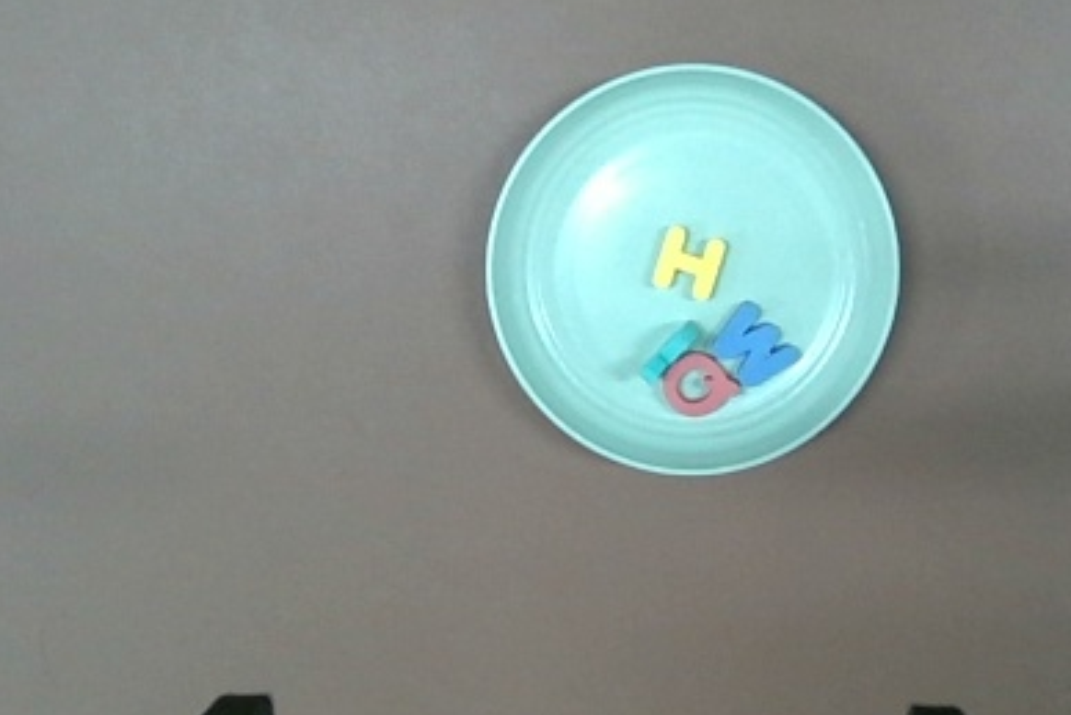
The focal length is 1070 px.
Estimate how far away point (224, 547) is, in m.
0.570
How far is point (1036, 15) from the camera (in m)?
0.521
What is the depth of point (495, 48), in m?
0.526
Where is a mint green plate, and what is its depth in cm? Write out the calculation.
Position in the image: (721, 150)
Opposite edges: (547, 125), (838, 416)
Span in pixels = √((838 - 547)² + (416 - 125)²) = 412 px
Actual span ≈ 20.0 cm
Distance = focal length × actual span / span in pixels = 1070 × 20.0 / 412 = 51.9 cm
